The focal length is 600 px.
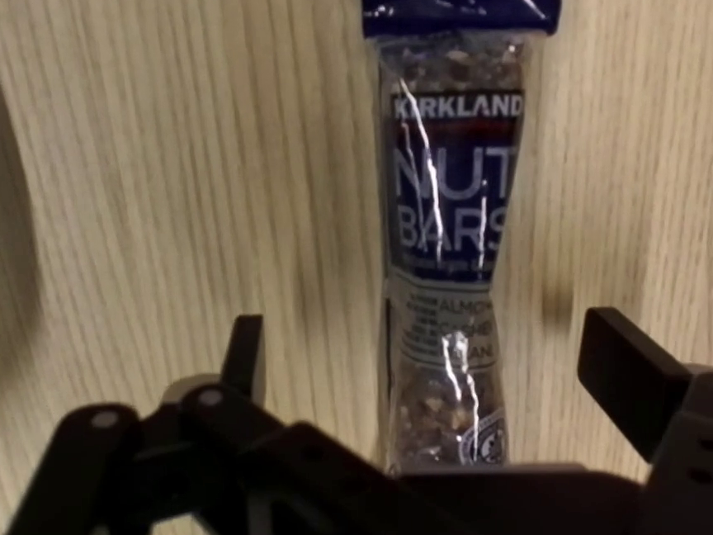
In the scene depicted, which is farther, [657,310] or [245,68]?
[657,310]

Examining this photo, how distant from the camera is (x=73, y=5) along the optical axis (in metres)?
0.15

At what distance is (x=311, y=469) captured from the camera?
0.283 ft

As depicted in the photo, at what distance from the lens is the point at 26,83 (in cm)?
15.6

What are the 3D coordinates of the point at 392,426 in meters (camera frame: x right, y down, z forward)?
(0.010, 0.046, 0.177)

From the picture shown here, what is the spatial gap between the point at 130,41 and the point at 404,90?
7.3 centimetres

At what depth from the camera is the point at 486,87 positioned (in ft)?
0.46

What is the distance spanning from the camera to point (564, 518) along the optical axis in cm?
8.6

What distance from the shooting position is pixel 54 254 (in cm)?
17.1

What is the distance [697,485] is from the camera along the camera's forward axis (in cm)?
8.4

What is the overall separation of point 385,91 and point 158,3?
63 mm

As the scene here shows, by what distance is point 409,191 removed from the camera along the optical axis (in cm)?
14.9

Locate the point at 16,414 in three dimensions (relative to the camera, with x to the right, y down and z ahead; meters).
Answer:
(-0.109, 0.047, 0.186)

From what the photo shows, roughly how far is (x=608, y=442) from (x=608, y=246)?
0.210 ft

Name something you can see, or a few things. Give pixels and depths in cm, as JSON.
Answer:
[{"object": "nut bar", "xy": [449, 201], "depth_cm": 14.6}, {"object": "table", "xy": [166, 160], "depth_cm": 16.3}]

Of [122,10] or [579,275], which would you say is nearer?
[122,10]

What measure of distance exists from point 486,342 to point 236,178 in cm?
8.0

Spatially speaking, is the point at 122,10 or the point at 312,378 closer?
the point at 122,10
